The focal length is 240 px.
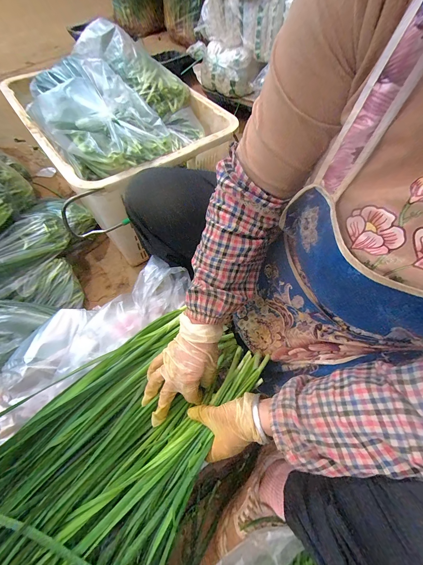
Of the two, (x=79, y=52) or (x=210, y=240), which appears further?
(x=79, y=52)

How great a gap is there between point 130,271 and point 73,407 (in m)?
0.544

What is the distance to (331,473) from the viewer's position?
25.0cm

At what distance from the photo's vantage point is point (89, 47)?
0.665m

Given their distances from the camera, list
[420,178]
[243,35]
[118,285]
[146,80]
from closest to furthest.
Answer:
[420,178] < [146,80] < [118,285] < [243,35]

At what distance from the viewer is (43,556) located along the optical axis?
0.288 m

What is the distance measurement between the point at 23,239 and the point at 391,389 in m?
0.856

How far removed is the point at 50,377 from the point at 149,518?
0.264 m

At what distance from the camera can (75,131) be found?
521 millimetres

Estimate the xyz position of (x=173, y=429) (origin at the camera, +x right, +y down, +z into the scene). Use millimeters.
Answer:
(-58, 222, 366)

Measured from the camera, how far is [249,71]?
1077 millimetres

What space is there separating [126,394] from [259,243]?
305 millimetres

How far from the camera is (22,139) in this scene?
123.4cm

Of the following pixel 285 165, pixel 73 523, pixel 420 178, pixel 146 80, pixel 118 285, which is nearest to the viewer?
pixel 420 178

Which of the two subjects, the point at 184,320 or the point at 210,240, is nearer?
the point at 210,240

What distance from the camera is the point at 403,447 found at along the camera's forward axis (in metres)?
0.210

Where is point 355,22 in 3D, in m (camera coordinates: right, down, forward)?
(0.092, -0.167, 0.155)

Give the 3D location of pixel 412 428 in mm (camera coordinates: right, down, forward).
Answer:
(174, 126, 210)

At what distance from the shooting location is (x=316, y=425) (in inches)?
10.31

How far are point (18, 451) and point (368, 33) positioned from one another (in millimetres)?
584

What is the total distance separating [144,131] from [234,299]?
0.495 meters

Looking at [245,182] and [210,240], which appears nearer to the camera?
[245,182]

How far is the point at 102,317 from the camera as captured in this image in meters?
0.411
